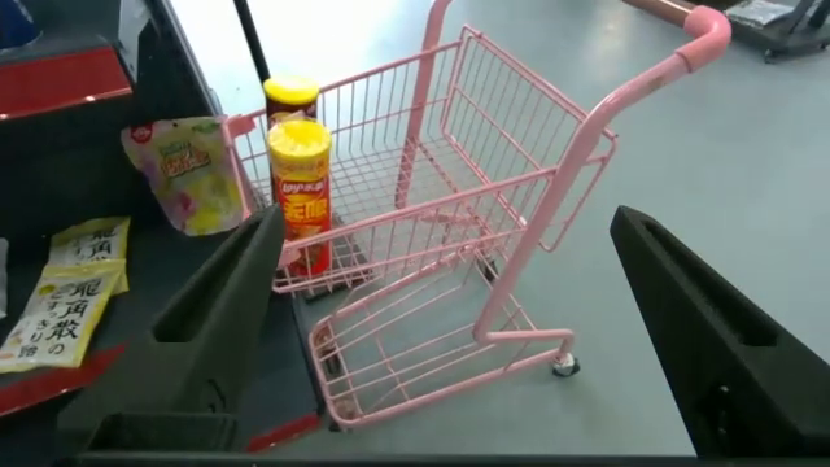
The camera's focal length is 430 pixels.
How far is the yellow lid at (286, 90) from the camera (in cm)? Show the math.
Real span ≈ 6.5 cm
Edges: (265, 90), (318, 90)
Apparent span = 318 − 265 = 53 px
Depth = focal length × real span ÷ apparent span = 430 × 6.5 ÷ 53 = 52.7 cm
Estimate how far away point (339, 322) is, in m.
1.20
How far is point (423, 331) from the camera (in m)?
1.22
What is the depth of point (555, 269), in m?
1.39
